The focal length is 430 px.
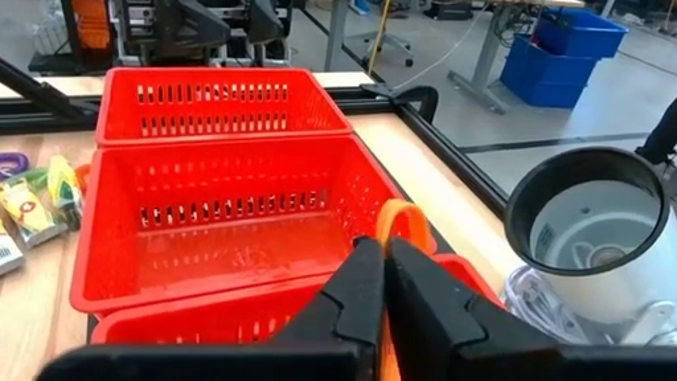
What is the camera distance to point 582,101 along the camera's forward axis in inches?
139.29

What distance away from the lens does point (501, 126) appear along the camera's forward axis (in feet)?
9.586

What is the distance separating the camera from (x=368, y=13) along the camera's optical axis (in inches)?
156.60

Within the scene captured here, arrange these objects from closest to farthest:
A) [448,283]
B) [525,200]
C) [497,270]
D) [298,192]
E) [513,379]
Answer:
[513,379] < [448,283] < [298,192] < [525,200] < [497,270]

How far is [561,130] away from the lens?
3.008 meters

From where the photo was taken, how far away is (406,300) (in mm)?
82

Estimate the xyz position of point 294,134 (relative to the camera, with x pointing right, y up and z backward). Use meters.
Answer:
(-0.029, 0.037, -0.283)

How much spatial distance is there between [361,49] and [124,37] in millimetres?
3380

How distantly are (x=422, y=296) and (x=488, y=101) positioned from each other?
3351mm

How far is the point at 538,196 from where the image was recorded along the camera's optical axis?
0.367m

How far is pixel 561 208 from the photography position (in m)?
0.382

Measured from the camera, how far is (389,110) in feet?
2.591

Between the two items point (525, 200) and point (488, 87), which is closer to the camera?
point (525, 200)

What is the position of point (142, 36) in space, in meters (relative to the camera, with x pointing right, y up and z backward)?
(-0.185, 0.145, -0.399)

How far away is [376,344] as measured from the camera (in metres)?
0.061

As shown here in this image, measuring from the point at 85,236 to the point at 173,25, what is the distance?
0.274 m

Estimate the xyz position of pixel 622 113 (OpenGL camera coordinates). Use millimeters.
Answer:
(2302, 628, -3426)

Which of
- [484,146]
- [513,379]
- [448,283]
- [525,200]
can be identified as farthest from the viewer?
[484,146]

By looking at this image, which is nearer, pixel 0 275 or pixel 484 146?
pixel 0 275

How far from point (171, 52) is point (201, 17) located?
46 mm

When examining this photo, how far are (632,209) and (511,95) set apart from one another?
3351mm

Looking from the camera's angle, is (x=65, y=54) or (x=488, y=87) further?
(x=488, y=87)

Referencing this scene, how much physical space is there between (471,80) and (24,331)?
349.9 centimetres
